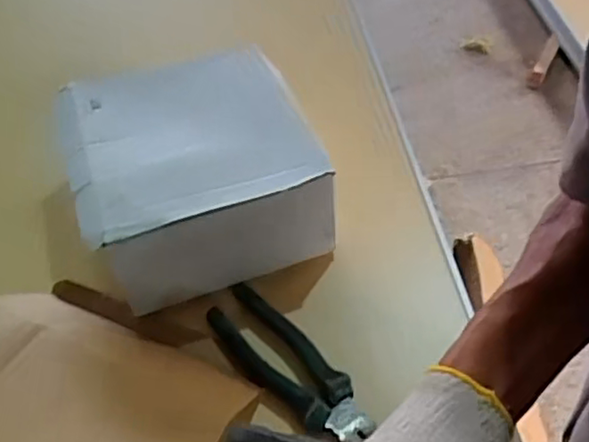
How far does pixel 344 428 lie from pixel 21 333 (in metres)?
0.26

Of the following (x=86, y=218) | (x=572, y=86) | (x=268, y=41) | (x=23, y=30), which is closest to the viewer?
(x=86, y=218)

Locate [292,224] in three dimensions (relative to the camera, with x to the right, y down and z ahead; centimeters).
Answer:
(-0.2, 0.3, 57.6)

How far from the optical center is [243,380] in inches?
20.52

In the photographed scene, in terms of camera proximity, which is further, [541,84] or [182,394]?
[541,84]

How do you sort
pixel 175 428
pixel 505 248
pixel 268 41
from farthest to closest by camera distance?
pixel 505 248
pixel 268 41
pixel 175 428

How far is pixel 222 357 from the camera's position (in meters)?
0.54

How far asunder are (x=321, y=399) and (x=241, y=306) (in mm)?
112

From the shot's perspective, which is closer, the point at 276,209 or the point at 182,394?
the point at 182,394

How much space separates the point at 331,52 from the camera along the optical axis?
4.476 feet

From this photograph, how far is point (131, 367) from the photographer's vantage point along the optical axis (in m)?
0.47

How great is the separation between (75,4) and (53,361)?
0.91m

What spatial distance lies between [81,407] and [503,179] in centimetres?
176.1

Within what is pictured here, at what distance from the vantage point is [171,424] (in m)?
0.43

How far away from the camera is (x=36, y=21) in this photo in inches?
45.67

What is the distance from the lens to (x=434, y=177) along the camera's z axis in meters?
2.04

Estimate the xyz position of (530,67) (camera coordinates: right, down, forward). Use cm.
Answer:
(86.8, -56.6, 232.6)

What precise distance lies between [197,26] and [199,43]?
0.04 m

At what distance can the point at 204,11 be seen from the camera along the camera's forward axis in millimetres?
1196

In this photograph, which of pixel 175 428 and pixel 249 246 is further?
pixel 249 246

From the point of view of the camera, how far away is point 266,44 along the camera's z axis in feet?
4.21

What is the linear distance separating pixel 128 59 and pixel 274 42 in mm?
302

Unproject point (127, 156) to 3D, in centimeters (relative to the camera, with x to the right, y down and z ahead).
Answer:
(-14.4, -5.6, 54.3)
